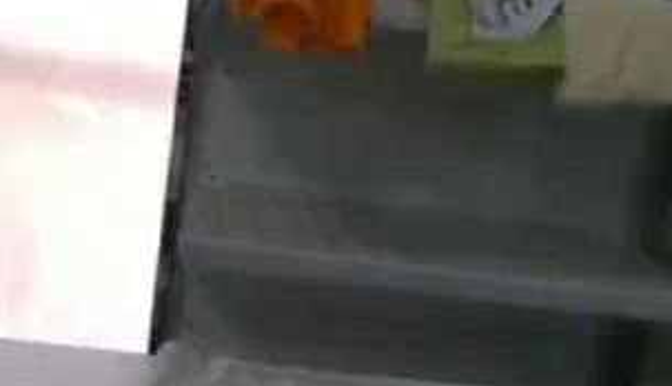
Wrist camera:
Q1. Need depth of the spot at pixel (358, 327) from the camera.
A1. 1.444 m

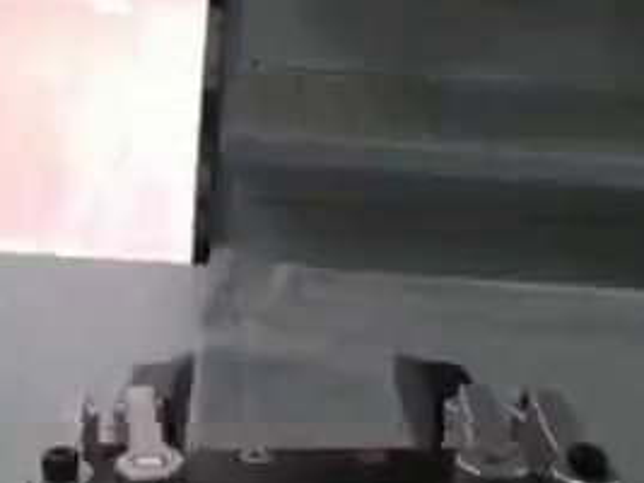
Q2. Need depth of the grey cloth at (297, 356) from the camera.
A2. 0.394 m

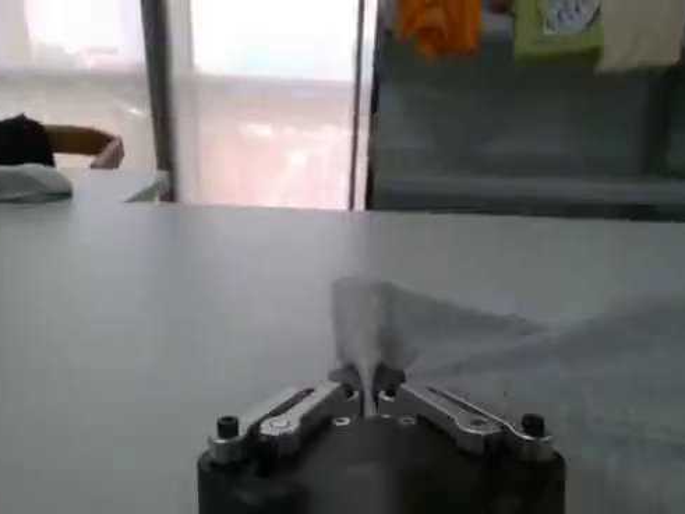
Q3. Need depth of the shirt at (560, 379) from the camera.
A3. 0.270 m

